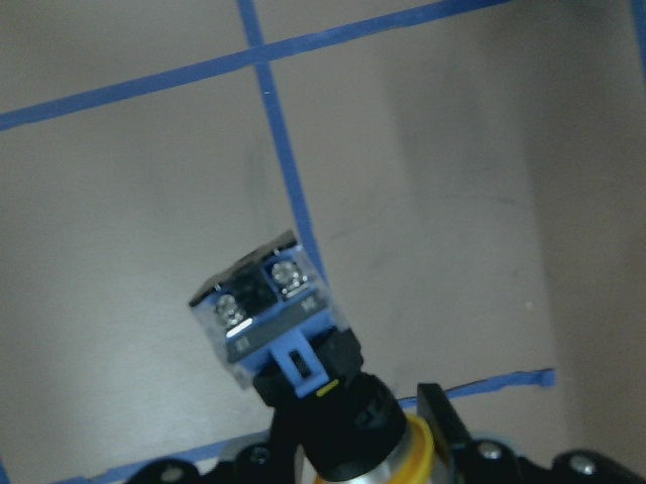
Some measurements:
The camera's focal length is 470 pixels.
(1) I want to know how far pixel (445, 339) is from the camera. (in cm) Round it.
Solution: 29
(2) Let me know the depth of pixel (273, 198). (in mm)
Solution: 276
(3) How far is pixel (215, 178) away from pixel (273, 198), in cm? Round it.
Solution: 4
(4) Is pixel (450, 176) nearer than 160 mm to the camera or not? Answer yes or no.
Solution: no
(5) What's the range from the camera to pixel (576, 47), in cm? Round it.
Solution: 26
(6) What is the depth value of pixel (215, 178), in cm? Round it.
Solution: 27
